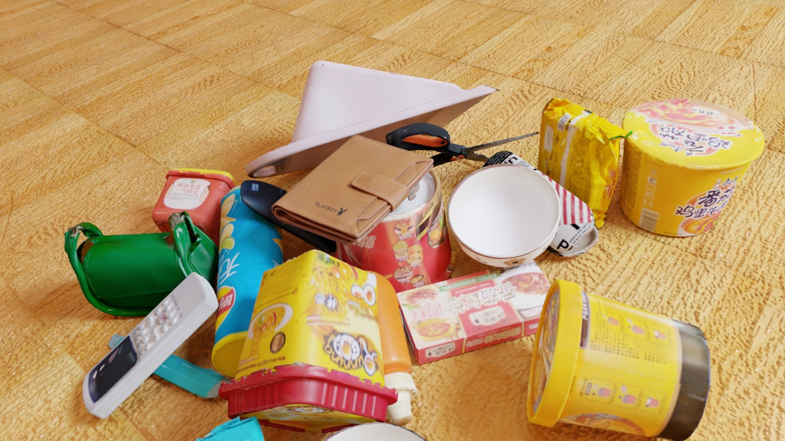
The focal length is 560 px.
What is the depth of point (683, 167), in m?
0.58
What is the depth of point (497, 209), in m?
0.56
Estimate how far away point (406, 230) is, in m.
0.55
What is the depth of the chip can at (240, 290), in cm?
58.3
